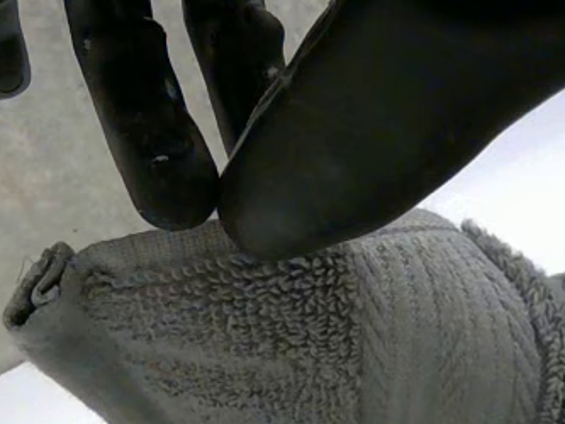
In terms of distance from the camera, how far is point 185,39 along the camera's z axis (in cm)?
64.2

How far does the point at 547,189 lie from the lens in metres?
0.585

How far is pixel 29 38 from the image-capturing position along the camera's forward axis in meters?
0.567

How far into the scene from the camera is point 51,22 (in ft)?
1.895

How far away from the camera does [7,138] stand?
0.557 meters

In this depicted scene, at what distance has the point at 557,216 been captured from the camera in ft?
1.735

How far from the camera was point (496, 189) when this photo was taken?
2.027ft
